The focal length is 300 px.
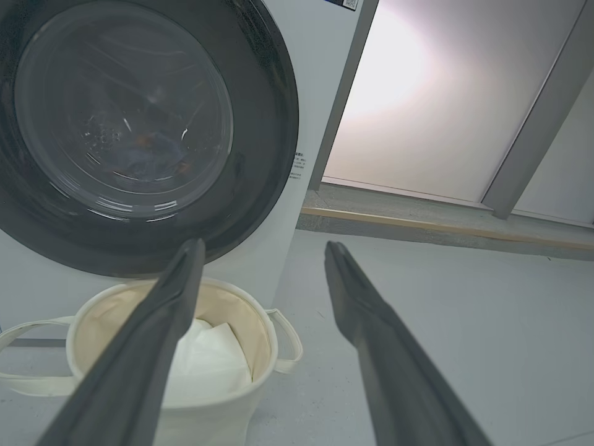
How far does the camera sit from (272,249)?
592 millimetres

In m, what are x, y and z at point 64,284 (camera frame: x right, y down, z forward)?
(-0.412, 0.110, 0.497)

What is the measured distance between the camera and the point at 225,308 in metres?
0.590

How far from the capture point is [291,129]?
0.445m

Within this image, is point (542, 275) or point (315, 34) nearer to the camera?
point (315, 34)

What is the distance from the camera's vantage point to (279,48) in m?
0.381

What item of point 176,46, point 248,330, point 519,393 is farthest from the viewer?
point 519,393

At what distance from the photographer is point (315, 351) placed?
29.52 inches

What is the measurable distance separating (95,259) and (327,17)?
1.653ft

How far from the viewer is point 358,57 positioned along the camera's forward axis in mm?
1252

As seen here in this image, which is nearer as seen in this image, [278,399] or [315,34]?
[315,34]

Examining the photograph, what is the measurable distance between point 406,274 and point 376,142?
0.689 m

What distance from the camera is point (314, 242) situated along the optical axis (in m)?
1.251

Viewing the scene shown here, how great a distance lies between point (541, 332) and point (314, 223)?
91.0cm

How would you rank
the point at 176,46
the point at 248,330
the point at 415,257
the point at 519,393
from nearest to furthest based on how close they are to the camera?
the point at 176,46, the point at 248,330, the point at 519,393, the point at 415,257

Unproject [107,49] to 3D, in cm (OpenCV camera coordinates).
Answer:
(-26.3, -24.2, 38.5)

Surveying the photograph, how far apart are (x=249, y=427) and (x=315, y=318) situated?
35.7cm

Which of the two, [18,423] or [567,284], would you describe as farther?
[567,284]

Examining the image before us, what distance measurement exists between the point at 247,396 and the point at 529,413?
76.3 centimetres

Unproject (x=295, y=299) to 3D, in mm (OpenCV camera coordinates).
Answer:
(-6, 229, 905)

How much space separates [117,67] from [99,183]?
0.642 feet

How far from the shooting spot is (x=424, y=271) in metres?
1.273

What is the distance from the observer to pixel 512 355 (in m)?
0.934
